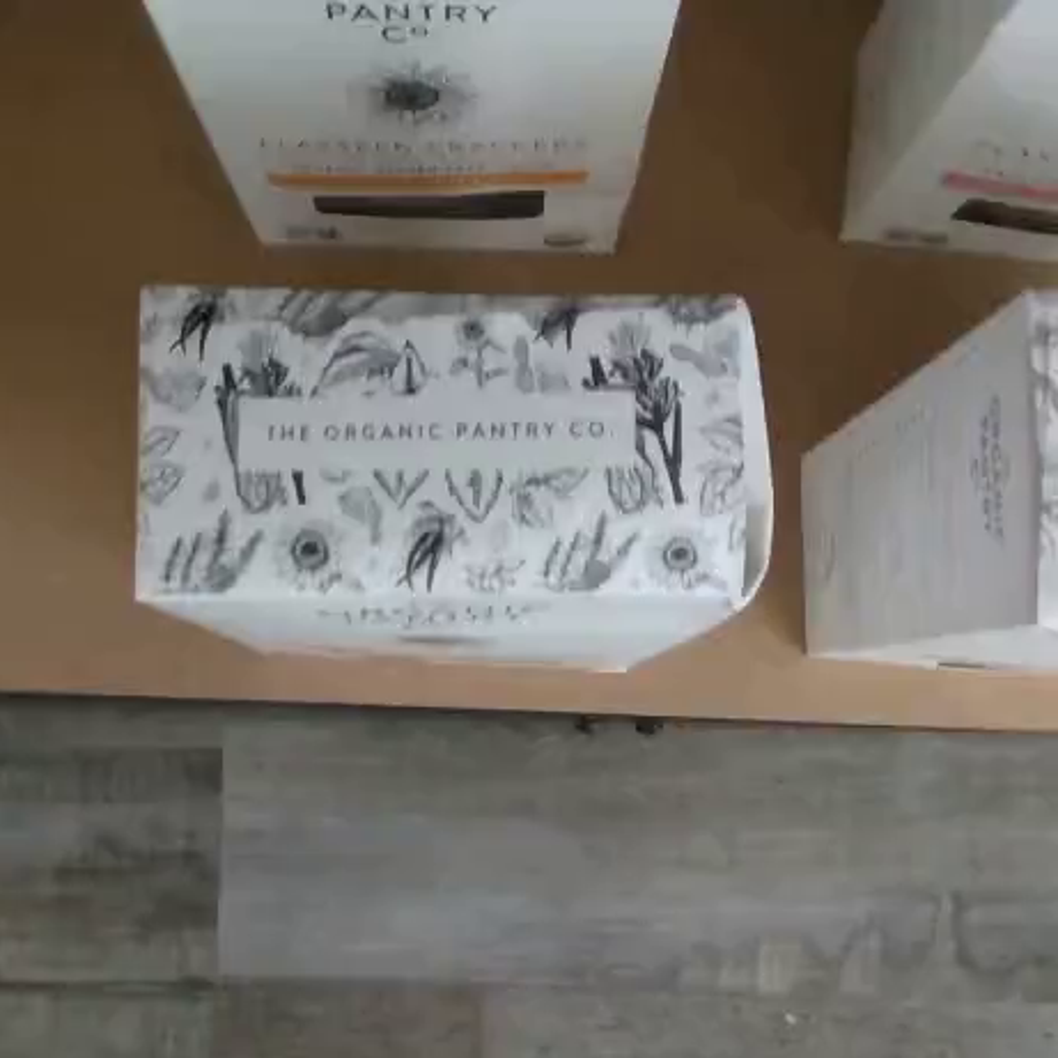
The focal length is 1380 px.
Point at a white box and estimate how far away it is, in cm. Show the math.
Pixel: (411, 125)
Opposite edges: (205, 126), (646, 126)
Span in pixels = 646 − 205 = 441 px
Physical span ≈ 11.7 cm
Depth = focal length × physical span / span in pixels = 1380 × 11.7 / 441 = 36.6 cm
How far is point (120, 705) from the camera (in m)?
0.528
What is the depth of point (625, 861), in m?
0.504
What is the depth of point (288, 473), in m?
0.270
